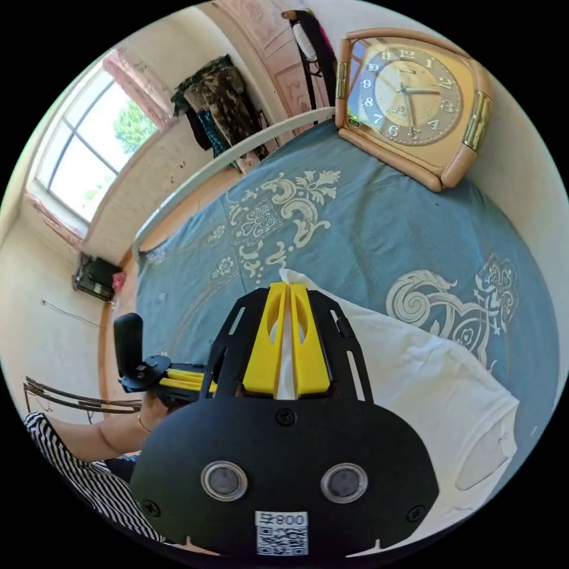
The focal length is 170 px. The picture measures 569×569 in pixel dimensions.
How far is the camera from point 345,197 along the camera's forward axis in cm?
28.5

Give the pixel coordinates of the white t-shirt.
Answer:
(426,385)

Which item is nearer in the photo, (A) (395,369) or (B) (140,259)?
(A) (395,369)

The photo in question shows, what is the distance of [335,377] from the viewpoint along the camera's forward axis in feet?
0.202

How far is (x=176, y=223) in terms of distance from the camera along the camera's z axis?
1966 millimetres

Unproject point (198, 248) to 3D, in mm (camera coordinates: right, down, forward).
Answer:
(-231, -112, 403)

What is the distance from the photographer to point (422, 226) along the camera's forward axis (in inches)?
8.26

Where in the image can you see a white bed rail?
[220, 160]

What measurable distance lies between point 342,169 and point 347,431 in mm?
441

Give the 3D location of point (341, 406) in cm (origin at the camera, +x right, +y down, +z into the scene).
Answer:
(1.9, 4.0, 4.7)

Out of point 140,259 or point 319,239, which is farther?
point 140,259

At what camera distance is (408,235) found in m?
0.216

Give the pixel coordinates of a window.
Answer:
[88,147]

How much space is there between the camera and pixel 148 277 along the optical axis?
470mm

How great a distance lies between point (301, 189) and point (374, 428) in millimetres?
402

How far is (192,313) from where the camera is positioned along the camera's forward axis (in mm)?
331

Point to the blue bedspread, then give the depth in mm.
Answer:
(379,237), 235 mm

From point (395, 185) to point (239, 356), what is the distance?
385 mm

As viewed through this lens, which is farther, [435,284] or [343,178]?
[343,178]

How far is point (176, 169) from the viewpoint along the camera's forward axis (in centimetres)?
183.2

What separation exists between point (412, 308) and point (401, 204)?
191 mm

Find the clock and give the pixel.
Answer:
(412,100)
